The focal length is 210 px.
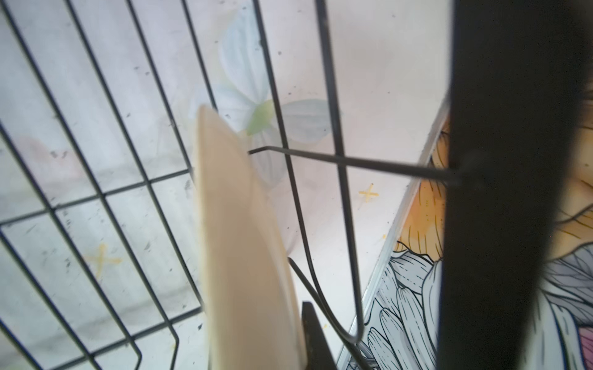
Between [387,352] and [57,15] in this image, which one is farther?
[387,352]

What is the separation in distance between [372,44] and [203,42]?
0.435ft

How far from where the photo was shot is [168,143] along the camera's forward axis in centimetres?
14.7

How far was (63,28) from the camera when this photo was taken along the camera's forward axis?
0.118 metres

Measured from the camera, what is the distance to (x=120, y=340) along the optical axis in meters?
0.172

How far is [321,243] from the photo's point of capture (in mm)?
206

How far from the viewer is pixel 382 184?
209 millimetres

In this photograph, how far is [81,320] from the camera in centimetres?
16.0

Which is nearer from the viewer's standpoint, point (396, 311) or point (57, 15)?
point (57, 15)

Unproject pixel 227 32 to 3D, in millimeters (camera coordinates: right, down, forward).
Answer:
(-43, -104, 141)

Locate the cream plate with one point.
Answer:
(237, 240)

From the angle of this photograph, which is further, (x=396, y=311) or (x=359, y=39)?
(x=396, y=311)

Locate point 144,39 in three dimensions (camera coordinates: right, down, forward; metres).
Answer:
(-0.091, -0.092, 0.129)

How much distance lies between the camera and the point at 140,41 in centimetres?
12.9

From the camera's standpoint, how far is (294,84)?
0.162 meters

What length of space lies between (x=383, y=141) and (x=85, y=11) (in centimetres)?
22.5

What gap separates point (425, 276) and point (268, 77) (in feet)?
0.894

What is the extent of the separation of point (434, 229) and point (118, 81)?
1.081ft
